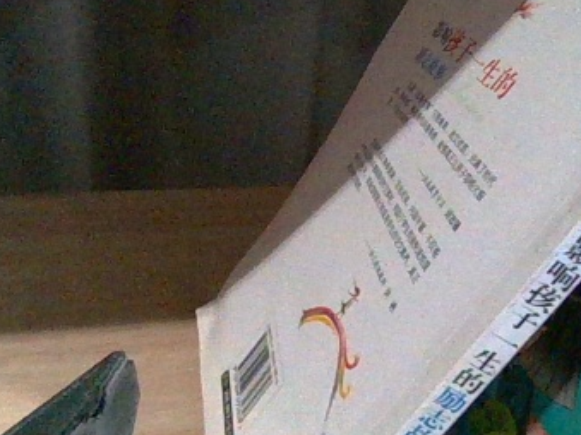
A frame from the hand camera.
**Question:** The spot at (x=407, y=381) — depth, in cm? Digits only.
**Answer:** 14.8

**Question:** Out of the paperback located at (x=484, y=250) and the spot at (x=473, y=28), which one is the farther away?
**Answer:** spot at (x=473, y=28)

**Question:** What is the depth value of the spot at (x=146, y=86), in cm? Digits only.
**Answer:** 48.0

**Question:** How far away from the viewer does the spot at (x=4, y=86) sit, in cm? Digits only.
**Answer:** 46.3

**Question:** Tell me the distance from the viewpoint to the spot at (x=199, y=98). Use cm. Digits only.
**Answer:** 49.3

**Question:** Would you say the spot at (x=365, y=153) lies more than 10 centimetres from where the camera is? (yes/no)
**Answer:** Yes.

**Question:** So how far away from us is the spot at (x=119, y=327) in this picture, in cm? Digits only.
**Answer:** 29.5

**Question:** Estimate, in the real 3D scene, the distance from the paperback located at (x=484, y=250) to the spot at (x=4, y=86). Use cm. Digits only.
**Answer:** 40.1

